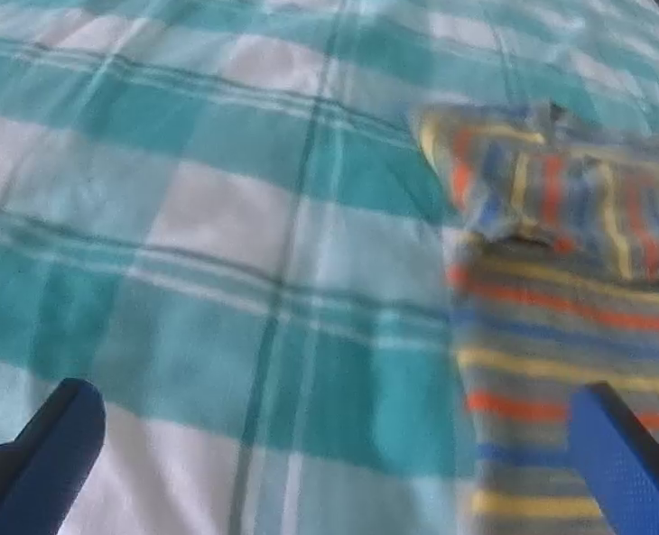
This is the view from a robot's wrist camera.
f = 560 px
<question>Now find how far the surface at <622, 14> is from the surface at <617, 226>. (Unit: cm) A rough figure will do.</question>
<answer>approx. 69 centimetres</answer>
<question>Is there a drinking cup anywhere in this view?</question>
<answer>No, there is no drinking cup in view.</answer>
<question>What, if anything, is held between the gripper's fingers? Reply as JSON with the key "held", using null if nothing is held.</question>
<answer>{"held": null}</answer>
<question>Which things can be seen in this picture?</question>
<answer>Plaid cloth, striped fabric item, two blue gripper fingers</answer>
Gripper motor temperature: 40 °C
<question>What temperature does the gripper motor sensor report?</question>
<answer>40 °C</answer>
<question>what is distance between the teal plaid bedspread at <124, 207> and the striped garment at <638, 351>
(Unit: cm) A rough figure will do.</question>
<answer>approx. 33 centimetres</answer>
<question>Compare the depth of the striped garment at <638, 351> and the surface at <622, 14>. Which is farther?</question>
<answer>the surface at <622, 14></answer>
